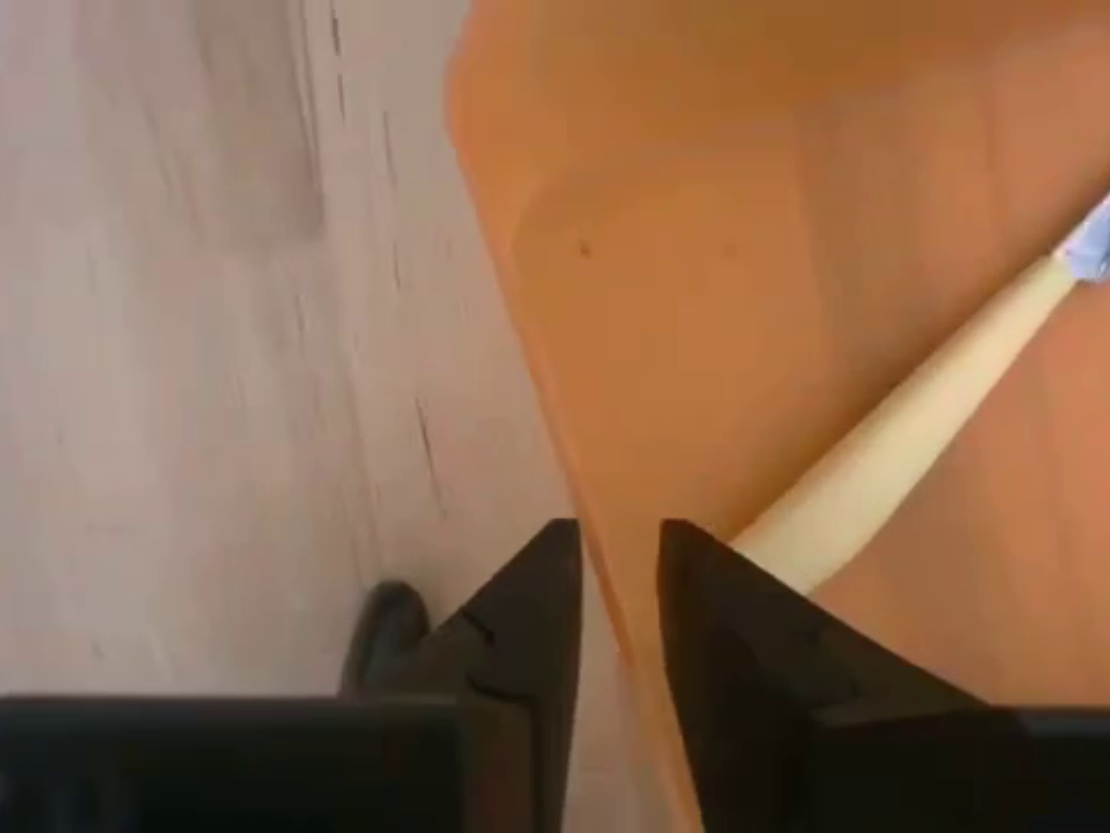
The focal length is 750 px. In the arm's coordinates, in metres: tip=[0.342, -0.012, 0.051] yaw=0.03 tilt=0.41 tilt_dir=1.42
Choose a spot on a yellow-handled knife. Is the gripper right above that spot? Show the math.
Yellow-handled knife: pixel (914, 429)
Where the gripper would land: (586, 515)
Gap right in the picture ≈ 0.074 m
Gap up in the picture ≈ 0.020 m
Picture right, in the arm's axes = (cos(yaw), sin(yaw)) = (cos(0.03), sin(0.03)) = (1.000, 0.030)
Picture up, in the arm's axes = (-sin(yaw), cos(yaw)) = (-0.030, 1.000)
Move = gap right · picture right + gap up · picture up = 0.074 · (1.000, 0.030) + 0.020 · (-0.030, 1.000) = (0.073, 0.022) m
Goal = tip + move = (0.342, -0.012) + (0.073, 0.022) = (0.415, 0.010) m
Distance to move = √(0.073² + 0.022²) = 0.076 m
Lined up (within 0.02 m)? 0.076 ≥ 0.02, so no
